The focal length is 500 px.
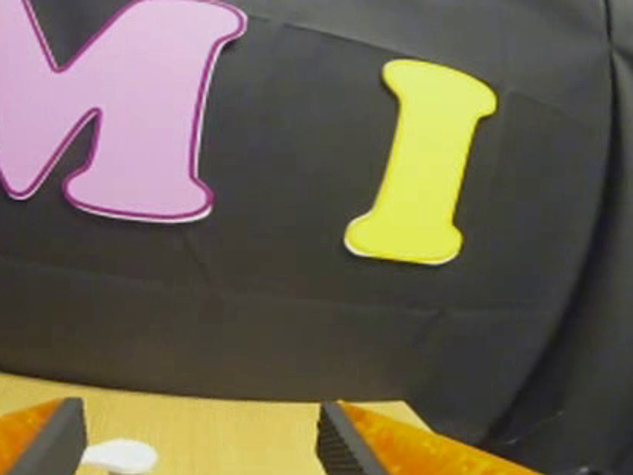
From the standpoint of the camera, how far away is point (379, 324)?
624 millimetres

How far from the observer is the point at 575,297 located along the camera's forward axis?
0.76 m

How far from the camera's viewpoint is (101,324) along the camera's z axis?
512mm

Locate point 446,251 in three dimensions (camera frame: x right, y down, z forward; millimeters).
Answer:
(173, 21, 625)

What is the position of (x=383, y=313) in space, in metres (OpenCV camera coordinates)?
(0.090, 0.111, 0.621)

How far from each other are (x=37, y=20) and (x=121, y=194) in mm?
238

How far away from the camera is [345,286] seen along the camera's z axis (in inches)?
23.14

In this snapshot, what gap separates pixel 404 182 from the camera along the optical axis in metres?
0.58

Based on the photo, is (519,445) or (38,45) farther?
(519,445)

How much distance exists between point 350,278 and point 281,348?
0.13m

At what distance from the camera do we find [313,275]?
568 millimetres

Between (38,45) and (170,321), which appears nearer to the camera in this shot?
(38,45)

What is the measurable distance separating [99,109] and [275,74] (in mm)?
193

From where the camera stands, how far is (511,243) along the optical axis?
0.67 meters

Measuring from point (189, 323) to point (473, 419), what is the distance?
53.8cm

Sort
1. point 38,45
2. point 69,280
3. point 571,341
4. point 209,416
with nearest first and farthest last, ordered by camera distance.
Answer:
point 38,45, point 69,280, point 209,416, point 571,341

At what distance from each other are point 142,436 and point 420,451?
49.4 cm

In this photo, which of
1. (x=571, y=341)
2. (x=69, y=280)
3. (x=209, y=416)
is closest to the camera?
(x=69, y=280)

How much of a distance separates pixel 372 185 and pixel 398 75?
154 millimetres

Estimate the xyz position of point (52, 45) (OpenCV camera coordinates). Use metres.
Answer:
(-0.263, -0.230, 0.410)

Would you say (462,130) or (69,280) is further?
(462,130)

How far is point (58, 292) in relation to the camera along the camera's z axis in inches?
18.93

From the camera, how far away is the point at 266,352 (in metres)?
0.59
